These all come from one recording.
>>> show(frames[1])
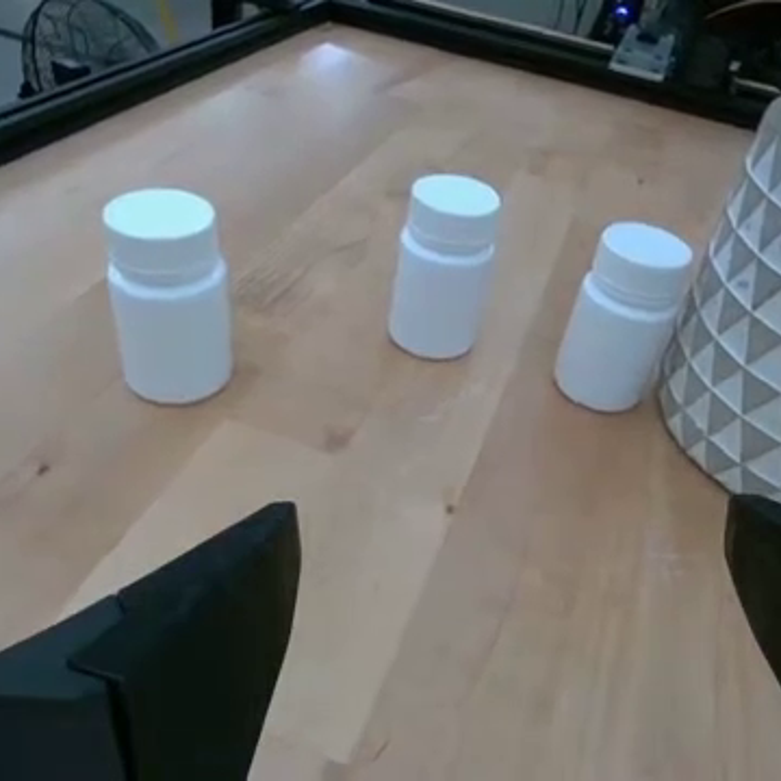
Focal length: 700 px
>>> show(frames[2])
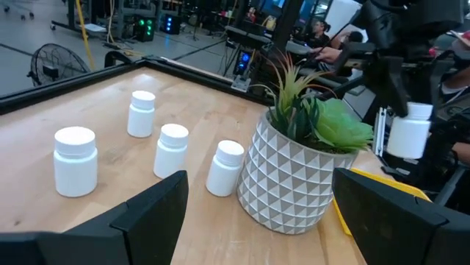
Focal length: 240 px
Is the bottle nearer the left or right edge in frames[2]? Right.
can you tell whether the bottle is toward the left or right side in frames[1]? Left.
